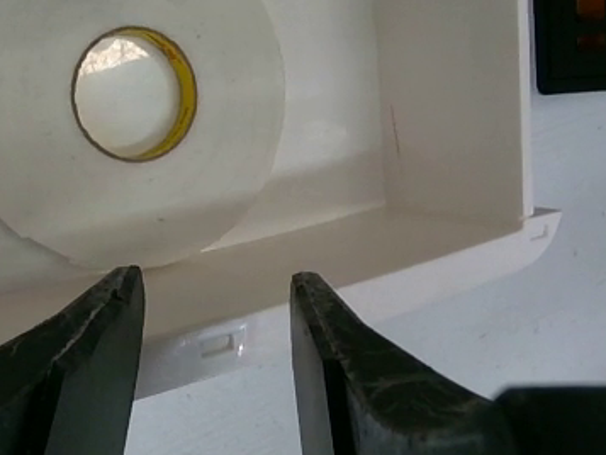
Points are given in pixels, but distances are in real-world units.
I'd like to know the distance between the spot at (90, 126) and the spot at (477, 260).
Answer: about 13.3 cm
Where in the image can you see the white tape roll? Answer "skip" if you can't see it.
Answer: (116, 94)
